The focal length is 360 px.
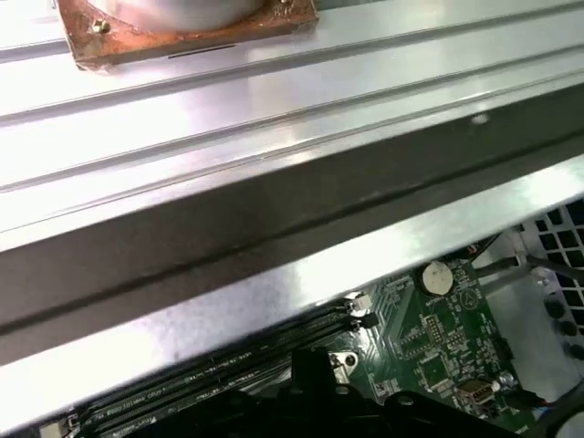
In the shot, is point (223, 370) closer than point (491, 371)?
Yes

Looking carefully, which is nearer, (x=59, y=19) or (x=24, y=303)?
(x=24, y=303)

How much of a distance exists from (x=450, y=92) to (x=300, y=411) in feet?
0.834

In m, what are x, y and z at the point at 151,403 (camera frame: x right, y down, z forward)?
(-0.066, 0.086, 0.170)

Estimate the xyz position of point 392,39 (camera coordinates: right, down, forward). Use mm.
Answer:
(76, -136, 267)

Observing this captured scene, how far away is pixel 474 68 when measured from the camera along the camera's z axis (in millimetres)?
278

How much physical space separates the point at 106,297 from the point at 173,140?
194mm

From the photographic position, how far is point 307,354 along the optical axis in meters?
0.141

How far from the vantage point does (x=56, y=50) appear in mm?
211

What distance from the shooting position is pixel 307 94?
24.4cm

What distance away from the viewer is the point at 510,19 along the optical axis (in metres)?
0.294

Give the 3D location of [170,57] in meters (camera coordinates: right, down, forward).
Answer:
(-0.075, -0.104, 0.226)

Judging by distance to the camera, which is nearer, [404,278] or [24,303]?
[24,303]

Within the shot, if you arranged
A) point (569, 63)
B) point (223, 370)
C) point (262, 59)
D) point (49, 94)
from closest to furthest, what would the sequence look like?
point (223, 370), point (49, 94), point (262, 59), point (569, 63)

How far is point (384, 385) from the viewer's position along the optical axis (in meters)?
0.197

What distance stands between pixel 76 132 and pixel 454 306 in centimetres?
24.4

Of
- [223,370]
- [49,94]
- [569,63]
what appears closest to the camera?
[223,370]

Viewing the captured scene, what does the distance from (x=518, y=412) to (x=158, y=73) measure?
0.299 metres

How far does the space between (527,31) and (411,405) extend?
12.87 inches

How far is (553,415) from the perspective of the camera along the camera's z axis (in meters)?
0.190

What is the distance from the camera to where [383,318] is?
0.204 metres

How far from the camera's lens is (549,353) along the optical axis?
0.240 metres

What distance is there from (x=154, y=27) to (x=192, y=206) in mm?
220
